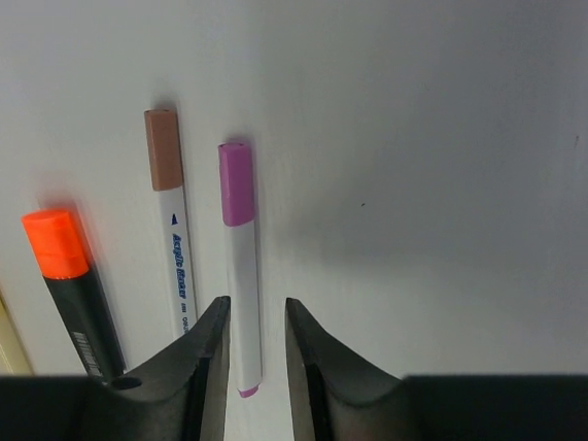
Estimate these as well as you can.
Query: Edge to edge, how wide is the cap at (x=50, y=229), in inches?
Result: My estimate is 0.9 inches.
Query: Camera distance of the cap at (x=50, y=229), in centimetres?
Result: Its depth is about 19.2 centimetres.
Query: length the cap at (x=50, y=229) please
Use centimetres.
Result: Somewhere around 3.5 centimetres.
